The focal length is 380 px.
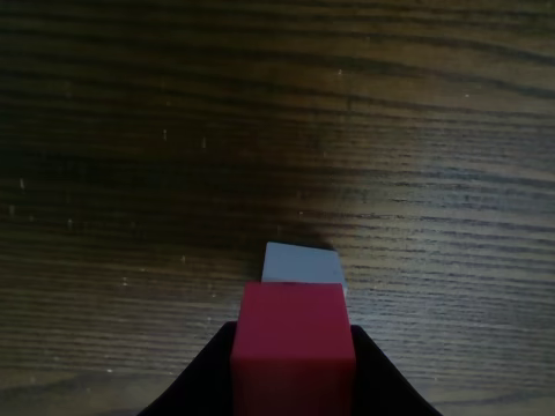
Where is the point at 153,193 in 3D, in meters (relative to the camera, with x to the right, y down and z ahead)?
(-0.043, -0.005, 0.132)

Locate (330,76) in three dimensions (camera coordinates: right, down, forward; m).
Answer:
(0.017, -0.042, 0.119)

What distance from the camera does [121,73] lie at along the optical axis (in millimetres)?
121

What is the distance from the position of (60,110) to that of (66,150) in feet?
0.044

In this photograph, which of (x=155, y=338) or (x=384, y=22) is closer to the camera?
(x=384, y=22)

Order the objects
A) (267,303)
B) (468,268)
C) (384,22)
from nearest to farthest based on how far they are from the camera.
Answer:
(267,303)
(384,22)
(468,268)

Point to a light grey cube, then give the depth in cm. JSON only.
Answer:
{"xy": [303, 264], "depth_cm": 12.4}

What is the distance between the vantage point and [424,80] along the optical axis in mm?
119

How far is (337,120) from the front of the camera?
0.403ft

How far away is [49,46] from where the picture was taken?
119 millimetres

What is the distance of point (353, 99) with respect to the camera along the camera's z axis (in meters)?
0.121

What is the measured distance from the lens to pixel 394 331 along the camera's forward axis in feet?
0.477

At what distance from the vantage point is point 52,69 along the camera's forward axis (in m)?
0.121

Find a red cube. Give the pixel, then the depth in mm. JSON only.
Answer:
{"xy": [293, 353], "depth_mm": 77}

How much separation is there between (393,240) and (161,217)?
0.084 metres

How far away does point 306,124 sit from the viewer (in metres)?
0.123

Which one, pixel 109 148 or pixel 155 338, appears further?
pixel 155 338

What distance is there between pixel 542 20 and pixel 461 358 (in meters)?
0.125

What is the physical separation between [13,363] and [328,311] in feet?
0.463
